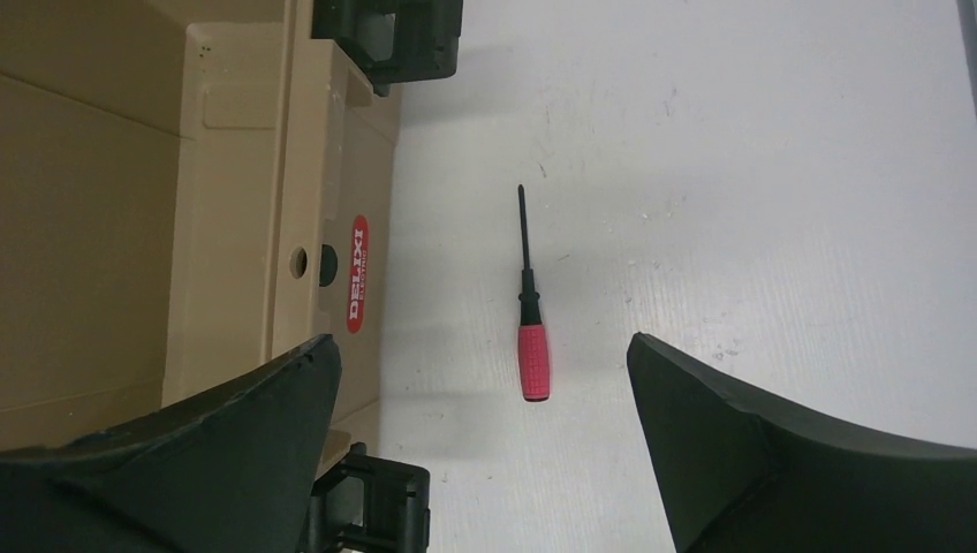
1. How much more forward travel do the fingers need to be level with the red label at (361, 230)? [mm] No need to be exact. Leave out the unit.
158
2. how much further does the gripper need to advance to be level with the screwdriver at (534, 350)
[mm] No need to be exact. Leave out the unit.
109
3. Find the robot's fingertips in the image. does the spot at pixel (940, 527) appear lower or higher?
lower
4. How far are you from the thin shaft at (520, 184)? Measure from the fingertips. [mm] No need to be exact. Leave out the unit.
251
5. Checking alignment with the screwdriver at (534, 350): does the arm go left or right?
right
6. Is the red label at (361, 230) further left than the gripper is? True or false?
true
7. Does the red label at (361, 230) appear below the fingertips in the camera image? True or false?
false
